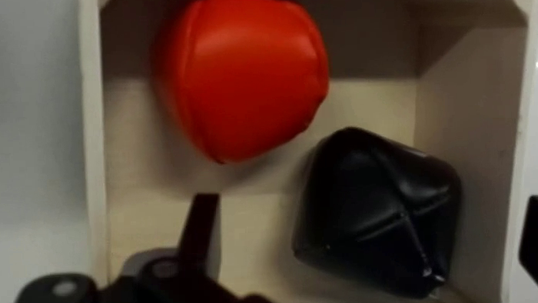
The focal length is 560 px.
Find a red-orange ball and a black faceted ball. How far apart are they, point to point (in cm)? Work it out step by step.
Red-orange ball: at (247, 74), depth: about 16.2 cm
Black faceted ball: at (381, 225), depth: about 18.1 cm
Offset across the image: about 6.2 cm
Depth offset = 18.1 - 16.2 = 1.9 cm
Total distance = sqrt(offset across the image^2 + depth offset^2) = sqrt(6.2^2 + 1.9^2) = 6.5 cm
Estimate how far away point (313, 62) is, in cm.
16.7
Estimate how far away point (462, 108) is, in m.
0.200
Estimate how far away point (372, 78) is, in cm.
22.0
